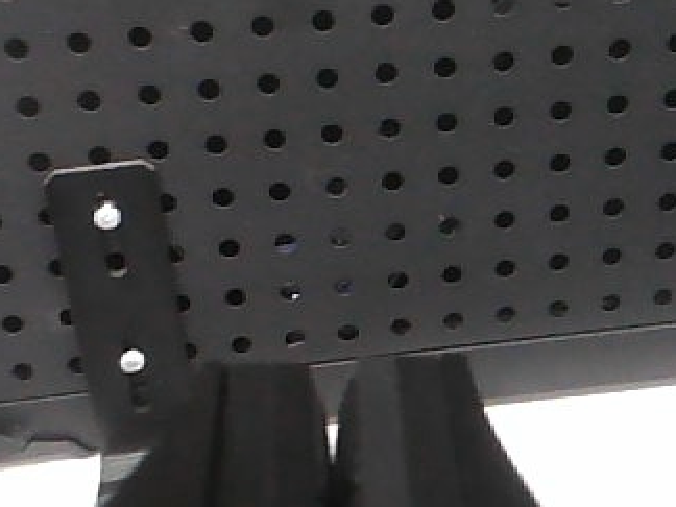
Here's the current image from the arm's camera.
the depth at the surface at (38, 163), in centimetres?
About 28.2 centimetres

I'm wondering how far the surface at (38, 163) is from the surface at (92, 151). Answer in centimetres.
About 1.5 centimetres

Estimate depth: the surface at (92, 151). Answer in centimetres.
About 28.2 centimetres

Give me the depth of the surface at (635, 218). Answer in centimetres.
About 30.3 centimetres

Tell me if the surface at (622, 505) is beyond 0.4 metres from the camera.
No

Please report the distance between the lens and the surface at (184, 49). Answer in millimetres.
About 268 millimetres

